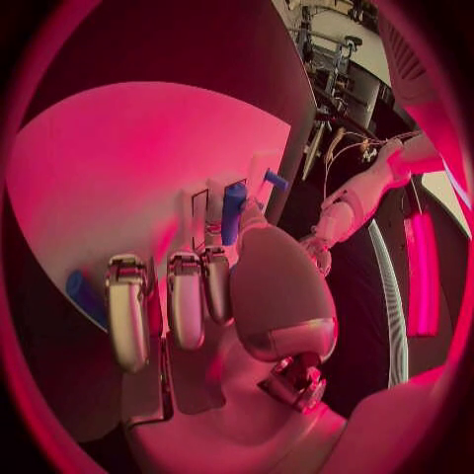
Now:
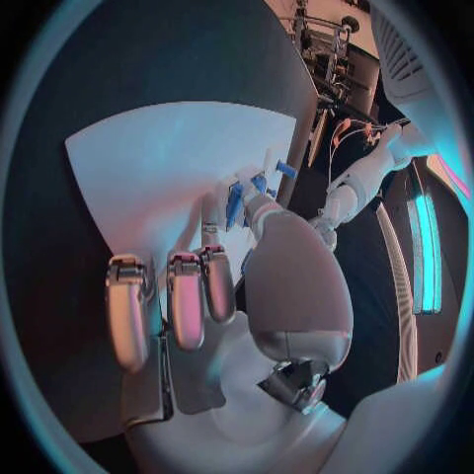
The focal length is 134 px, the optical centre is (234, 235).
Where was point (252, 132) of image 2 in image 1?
[231, 130]
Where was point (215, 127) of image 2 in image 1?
[172, 119]
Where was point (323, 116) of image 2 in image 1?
[320, 129]
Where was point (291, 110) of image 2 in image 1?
[286, 115]
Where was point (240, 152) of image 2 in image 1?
[213, 154]
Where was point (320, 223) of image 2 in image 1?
[313, 242]
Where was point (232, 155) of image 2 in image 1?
[200, 157]
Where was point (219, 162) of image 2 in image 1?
[180, 165]
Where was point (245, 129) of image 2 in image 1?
[220, 125]
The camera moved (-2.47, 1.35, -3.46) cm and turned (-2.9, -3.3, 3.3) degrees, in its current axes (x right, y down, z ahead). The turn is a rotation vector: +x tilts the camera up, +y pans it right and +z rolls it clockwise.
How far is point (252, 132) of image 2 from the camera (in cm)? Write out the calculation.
In image 1: (231, 130)
Lens distortion: too large to triangulate
Depth ≈ 15.3 cm
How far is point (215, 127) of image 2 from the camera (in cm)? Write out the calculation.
In image 1: (172, 119)
Lens distortion: too large to triangulate
Depth ≈ 10.7 cm
